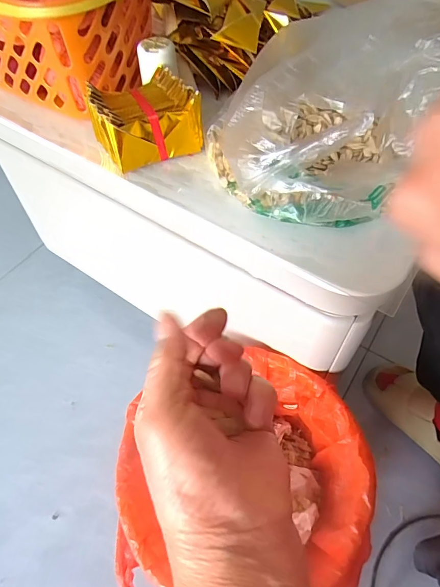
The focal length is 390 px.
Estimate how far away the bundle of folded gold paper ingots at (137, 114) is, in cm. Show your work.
Edges: (93, 129), (201, 104)
Actual size ≈ 13.5 cm
Size in the image = sqrt((201 - 93)^2 + (129 - 104)^2) = 111 px
Distance from the camera = focal length * actual size / size in the image = 390 * 13.5 / 111 = 47.4 cm
